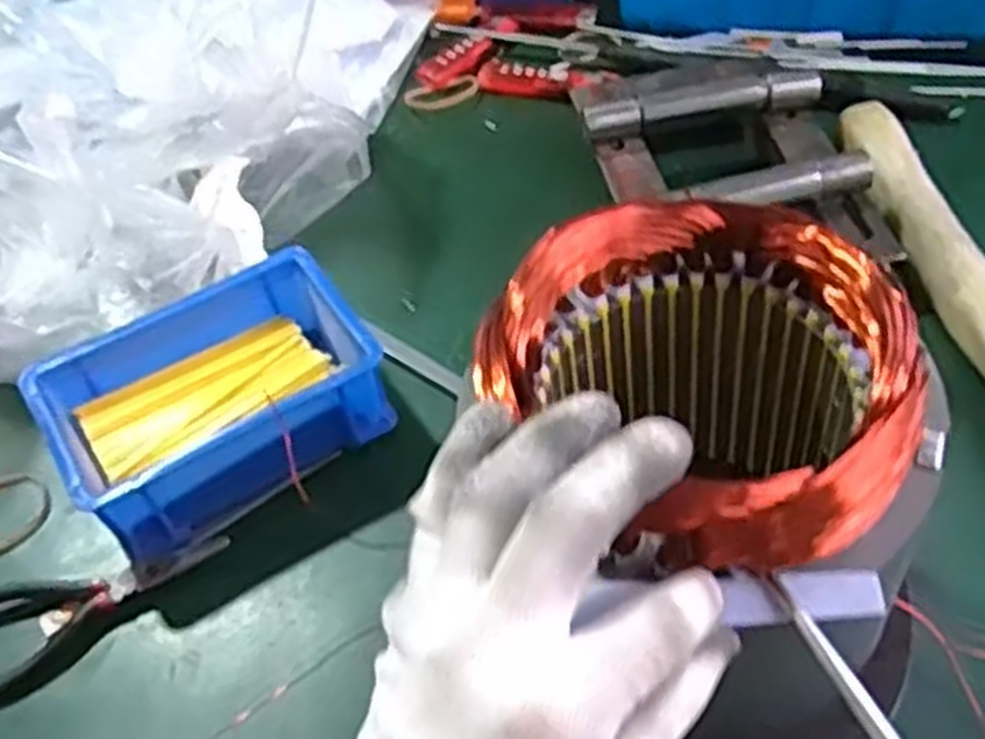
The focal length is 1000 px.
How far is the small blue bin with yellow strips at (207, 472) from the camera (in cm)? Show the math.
Endpoints: (64, 487), (370, 334)
Actual size ≈ 16.4 cm
Size in pixels = √((370 - 64)² + (487 - 334)²) = 342 px
Depth = focal length · actual size / size in pixels = 1000 · 16.4 / 342 = 48.0 cm
